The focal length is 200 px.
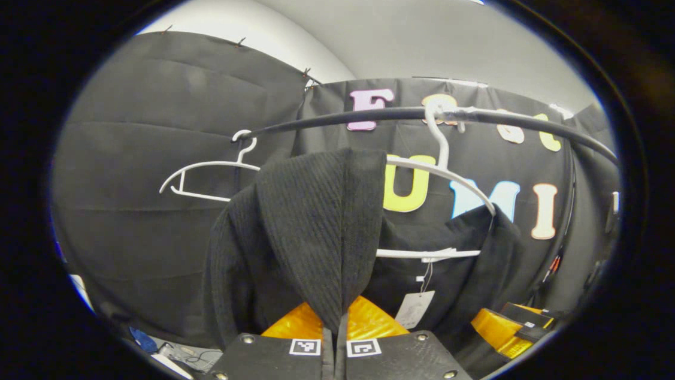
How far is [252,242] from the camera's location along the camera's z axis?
0.147m

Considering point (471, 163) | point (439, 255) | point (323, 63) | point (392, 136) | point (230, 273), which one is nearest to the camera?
point (230, 273)

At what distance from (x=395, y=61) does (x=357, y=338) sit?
11.090 ft

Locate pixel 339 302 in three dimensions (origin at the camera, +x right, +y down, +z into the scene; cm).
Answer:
(0.1, 7.0, 8.8)

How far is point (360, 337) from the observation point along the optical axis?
0.216ft

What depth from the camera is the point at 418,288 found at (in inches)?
8.60

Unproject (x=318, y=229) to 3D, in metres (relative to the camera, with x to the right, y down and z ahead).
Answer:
(-0.011, 0.027, 0.111)

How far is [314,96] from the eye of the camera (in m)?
1.412

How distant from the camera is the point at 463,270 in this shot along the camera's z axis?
21.0cm

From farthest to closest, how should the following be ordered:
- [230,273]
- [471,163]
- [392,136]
[392,136] → [471,163] → [230,273]

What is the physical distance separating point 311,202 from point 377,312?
89 millimetres

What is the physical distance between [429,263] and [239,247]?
0.229 m

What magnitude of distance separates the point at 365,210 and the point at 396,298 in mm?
199

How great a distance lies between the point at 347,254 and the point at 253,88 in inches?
53.06

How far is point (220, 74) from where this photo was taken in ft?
2.564

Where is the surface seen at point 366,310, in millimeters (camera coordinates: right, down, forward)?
(18, 82, 92)

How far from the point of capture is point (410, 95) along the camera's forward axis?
38.65 inches

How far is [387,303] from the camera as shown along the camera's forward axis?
222 mm

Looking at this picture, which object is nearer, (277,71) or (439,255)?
(439,255)

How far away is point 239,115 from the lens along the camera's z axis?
0.952m

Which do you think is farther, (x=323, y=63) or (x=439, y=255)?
(x=323, y=63)

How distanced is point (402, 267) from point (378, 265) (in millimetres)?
33

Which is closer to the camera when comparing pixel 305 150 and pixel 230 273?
pixel 230 273
